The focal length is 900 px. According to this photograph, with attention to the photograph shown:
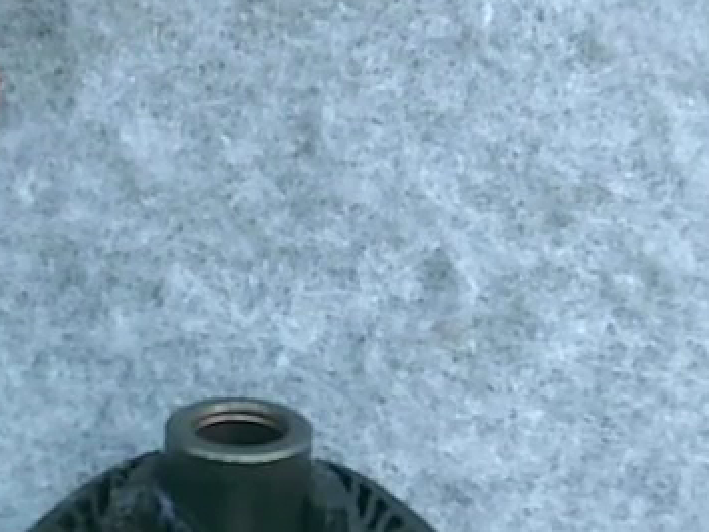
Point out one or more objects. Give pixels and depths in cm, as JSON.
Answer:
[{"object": "upright sleeve", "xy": [231, 458], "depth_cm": 9.8}]

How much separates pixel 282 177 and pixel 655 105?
58 mm

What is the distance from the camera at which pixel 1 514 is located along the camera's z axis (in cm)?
12.5

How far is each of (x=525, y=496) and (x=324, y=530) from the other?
0.037 meters

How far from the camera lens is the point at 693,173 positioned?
137 millimetres

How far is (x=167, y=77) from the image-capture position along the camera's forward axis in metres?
0.138

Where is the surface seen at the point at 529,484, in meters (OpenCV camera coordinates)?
(0.025, 0.031, 0.127)

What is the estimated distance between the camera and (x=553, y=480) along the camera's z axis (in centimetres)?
12.7

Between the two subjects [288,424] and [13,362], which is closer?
[288,424]

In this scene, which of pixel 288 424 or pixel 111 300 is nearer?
pixel 288 424

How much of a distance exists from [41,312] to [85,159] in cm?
2.4

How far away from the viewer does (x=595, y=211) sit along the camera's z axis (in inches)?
5.35

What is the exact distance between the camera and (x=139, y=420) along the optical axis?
12.8 centimetres

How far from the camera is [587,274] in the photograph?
134 millimetres

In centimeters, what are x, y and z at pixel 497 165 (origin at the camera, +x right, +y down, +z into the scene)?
(2.1, -1.5, 13.7)

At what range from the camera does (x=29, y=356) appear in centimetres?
12.9

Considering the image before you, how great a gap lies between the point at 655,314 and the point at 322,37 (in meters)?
0.065
